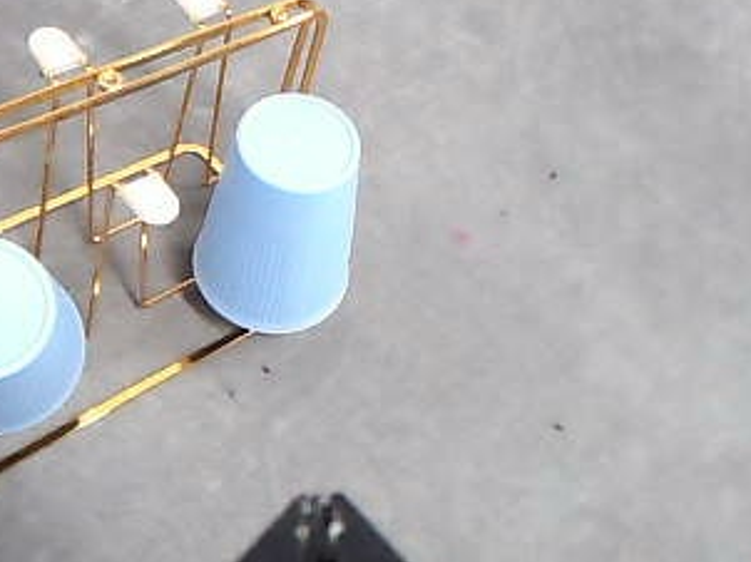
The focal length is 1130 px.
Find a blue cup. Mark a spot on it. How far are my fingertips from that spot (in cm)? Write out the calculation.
Where the fingertips would meet: at (319, 532), depth ≈ 13.3 cm
Blue cup: at (269, 259), depth ≈ 52.9 cm
Ahead = object depth − fingertip depth = 52.9 − 13.3 = 39.6 cm
Right of the fingertips ≈ -2.3 cm
Down from the fingertips ≈ -4.8 cm
Distance = √(ahead² + right² + down²) = √(39.6² + (-2.3)² + (-4.8)²) = 40.0 cm
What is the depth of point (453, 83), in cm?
76.8
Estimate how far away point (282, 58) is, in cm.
74.9
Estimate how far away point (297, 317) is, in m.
0.575
